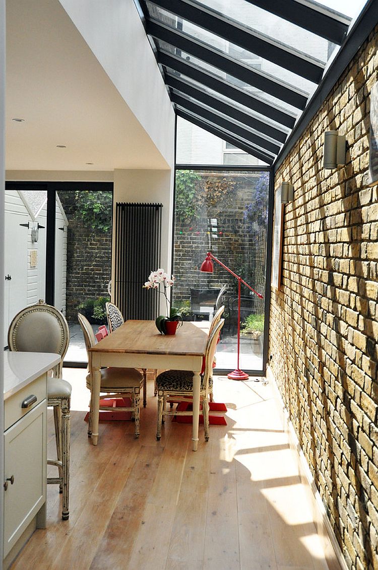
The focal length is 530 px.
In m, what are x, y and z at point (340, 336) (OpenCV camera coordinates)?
(0.72, 0.24, 2.52)

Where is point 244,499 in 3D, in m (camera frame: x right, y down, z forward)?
(0.35, 1.35, 3.37)

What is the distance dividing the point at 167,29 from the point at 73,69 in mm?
1447

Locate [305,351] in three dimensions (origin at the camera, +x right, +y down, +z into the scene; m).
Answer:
(0.78, 0.45, 3.59)

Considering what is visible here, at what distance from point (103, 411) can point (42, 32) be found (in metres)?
3.54

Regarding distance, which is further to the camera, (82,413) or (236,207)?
(236,207)

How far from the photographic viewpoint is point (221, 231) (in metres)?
6.61

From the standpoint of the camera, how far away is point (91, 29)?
250 centimetres

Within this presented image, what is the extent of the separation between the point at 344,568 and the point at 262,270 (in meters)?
4.49

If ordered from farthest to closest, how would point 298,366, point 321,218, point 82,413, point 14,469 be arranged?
point 82,413 → point 298,366 → point 321,218 → point 14,469

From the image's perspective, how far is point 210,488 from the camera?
11.5 feet

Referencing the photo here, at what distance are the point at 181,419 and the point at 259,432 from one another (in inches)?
28.8

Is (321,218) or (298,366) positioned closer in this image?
(321,218)

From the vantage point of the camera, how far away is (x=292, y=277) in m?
4.35

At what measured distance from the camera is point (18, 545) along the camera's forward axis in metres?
2.62

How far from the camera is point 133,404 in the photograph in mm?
4422

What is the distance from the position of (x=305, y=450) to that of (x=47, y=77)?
9.15 ft

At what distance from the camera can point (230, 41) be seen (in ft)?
11.0

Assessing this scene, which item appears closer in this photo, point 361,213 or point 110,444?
point 361,213

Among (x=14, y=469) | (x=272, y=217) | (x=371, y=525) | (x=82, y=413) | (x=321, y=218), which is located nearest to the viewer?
(x=371, y=525)

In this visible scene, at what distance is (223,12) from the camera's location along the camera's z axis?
10.3 ft

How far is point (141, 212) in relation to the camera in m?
6.25

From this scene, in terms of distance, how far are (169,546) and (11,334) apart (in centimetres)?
163
